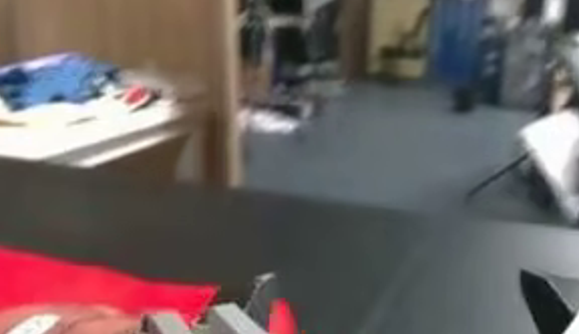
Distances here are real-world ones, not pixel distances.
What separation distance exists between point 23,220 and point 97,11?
1.191 meters

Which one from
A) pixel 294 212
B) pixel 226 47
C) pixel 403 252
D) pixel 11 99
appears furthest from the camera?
pixel 226 47

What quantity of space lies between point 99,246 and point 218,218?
9.2 cm

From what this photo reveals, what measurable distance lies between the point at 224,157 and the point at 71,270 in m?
0.948

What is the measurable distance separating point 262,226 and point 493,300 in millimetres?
192

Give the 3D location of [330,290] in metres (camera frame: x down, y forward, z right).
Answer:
(0.078, 0.426, 0.027)

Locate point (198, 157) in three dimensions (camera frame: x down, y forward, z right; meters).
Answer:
(-0.020, 1.371, -0.180)

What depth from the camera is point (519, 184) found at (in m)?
3.053

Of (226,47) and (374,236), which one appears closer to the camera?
(374,236)

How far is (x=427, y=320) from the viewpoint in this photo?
15.24 inches

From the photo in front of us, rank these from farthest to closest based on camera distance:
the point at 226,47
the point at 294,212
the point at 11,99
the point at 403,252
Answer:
the point at 226,47, the point at 11,99, the point at 294,212, the point at 403,252

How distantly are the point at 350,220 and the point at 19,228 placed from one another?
0.253 m

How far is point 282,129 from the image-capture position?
413.4 cm

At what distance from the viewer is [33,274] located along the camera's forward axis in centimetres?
42.5

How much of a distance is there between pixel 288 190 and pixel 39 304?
2679 mm

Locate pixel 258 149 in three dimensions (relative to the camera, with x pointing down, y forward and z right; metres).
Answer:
(-0.098, 3.709, -0.160)

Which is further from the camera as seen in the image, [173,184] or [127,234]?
[173,184]

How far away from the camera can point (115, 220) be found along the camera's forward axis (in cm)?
54.5

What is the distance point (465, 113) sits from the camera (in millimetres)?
4486

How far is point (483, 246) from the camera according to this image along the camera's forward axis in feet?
1.567

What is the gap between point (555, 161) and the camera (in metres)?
2.584

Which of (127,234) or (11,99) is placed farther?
(11,99)

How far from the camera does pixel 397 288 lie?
16.74 inches
